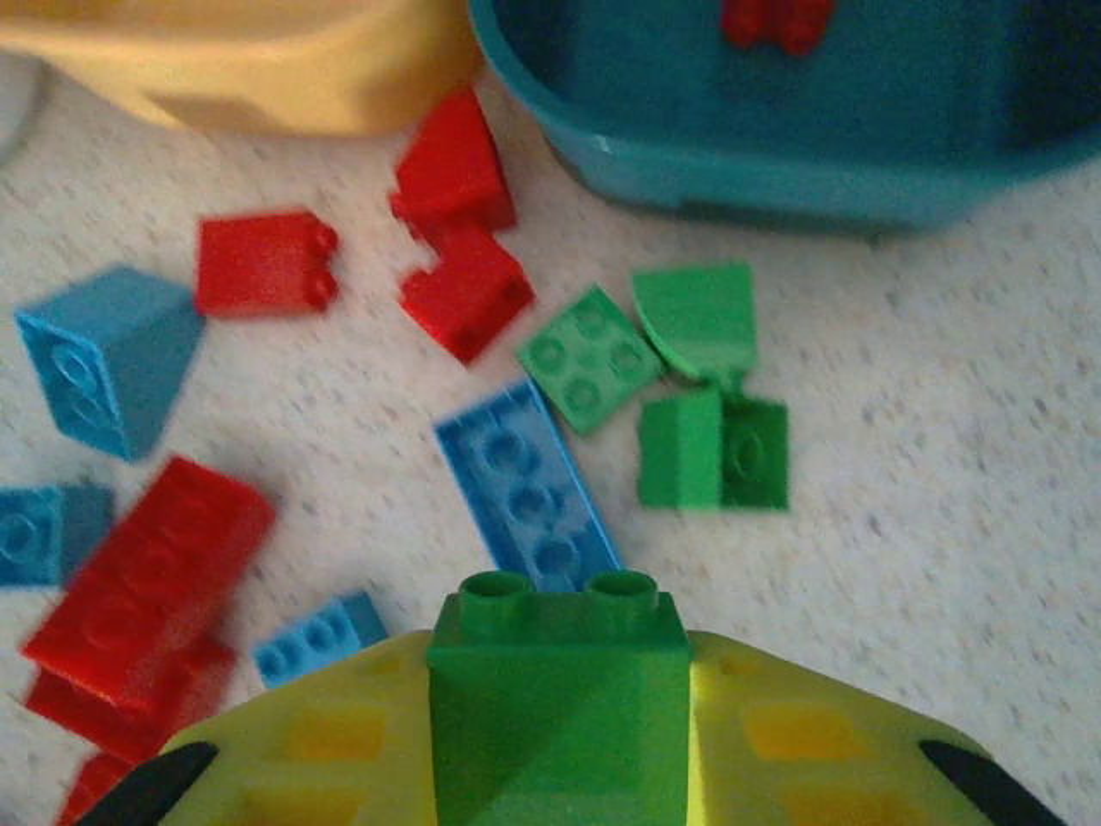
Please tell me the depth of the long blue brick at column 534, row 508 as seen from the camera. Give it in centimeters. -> 18.7
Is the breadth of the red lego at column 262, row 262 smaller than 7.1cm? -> yes
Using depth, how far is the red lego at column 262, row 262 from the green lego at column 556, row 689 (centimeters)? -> 18.1
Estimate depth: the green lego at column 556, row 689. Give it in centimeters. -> 7.8
